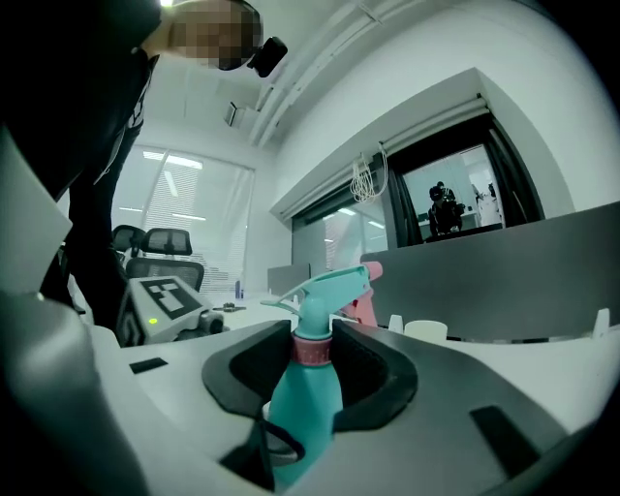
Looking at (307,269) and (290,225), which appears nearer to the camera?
(307,269)

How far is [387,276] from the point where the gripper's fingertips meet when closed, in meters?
0.39

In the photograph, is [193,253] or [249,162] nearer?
[193,253]

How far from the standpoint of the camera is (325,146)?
98.3cm

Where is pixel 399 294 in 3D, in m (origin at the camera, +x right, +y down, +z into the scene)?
(0.255, 0.127, 0.376)

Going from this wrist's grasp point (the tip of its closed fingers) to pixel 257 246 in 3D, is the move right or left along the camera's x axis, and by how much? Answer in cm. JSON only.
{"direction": "left", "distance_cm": 64.5}

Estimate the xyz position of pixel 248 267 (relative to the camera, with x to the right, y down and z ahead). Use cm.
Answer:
(-73.1, 20.3, 165.0)

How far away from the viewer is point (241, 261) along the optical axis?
1625 mm

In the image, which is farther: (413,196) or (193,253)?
(193,253)

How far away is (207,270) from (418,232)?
1.97 metres

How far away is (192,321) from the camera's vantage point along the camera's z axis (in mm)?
109

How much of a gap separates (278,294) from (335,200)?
3.696 ft

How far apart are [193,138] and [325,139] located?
1805 mm

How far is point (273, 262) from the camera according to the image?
1.83m

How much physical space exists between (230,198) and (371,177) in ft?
5.20

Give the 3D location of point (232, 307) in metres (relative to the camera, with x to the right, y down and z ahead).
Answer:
(-0.395, 0.290, 0.672)

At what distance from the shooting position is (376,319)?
0.43 metres

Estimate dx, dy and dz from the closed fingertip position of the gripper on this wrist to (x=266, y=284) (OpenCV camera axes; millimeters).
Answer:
(-530, 362, 1638)

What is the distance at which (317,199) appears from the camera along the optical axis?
1.36 metres

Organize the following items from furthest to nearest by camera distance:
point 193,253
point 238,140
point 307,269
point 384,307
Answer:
point 238,140 → point 193,253 → point 307,269 → point 384,307

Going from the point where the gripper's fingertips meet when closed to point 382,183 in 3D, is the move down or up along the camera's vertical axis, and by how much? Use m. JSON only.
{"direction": "up", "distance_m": 0.486}

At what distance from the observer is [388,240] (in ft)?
2.61

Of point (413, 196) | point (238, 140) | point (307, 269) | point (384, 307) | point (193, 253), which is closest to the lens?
point (384, 307)

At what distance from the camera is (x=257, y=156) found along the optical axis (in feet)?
6.00

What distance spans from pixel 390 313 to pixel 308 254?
5.048 ft

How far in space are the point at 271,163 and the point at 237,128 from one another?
2.575ft

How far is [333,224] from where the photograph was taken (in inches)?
64.81
